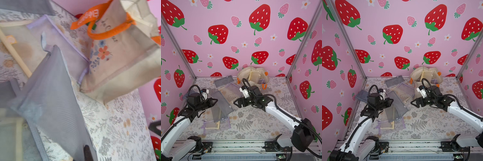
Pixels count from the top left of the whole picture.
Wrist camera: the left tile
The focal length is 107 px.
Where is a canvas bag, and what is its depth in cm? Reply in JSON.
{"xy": [125, 63], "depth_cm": 30.4}
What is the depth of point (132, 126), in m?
0.55
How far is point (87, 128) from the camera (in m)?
0.36
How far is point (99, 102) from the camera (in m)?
0.43
